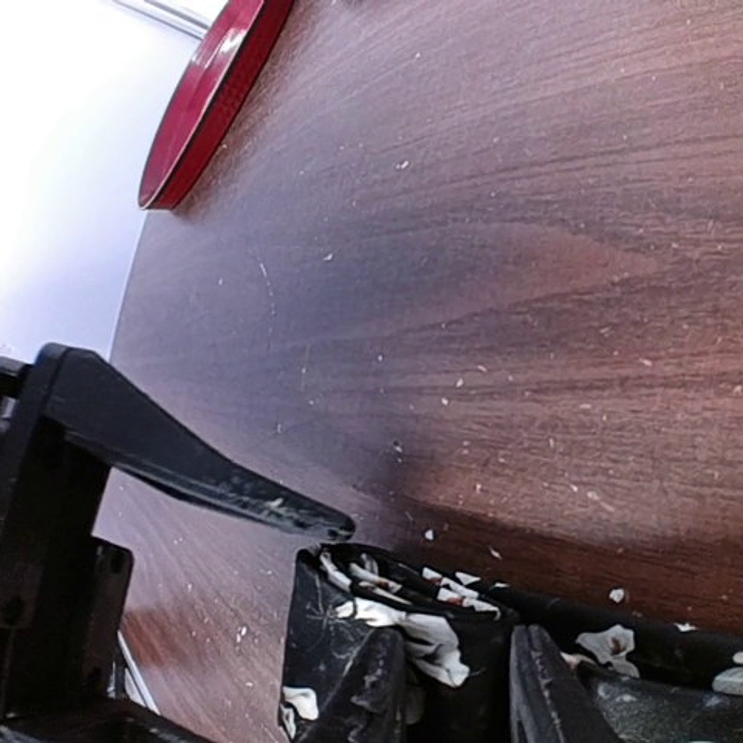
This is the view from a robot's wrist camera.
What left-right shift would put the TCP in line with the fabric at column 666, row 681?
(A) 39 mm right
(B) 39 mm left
A
